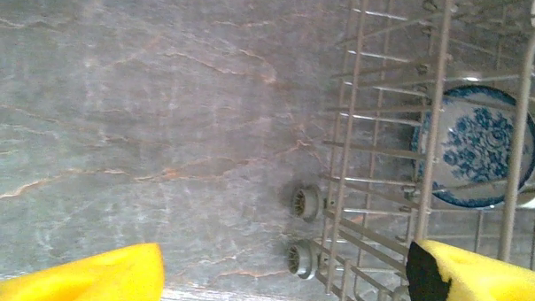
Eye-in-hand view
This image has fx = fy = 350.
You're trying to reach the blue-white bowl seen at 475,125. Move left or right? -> Aligning the TCP with the blue-white bowl seen at 475,125 requires a shift to the right.
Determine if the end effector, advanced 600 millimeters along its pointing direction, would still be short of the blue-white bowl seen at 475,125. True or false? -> false
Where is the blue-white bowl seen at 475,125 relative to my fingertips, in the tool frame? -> In the end effector's own frame, reaching the blue-white bowl seen at 475,125 takes a move of 200 millimeters right, 80 millimeters down and 263 millimeters forward.
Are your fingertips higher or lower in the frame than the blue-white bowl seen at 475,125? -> In the frame, the fingertips appear lower than the blue-white bowl seen at 475,125.
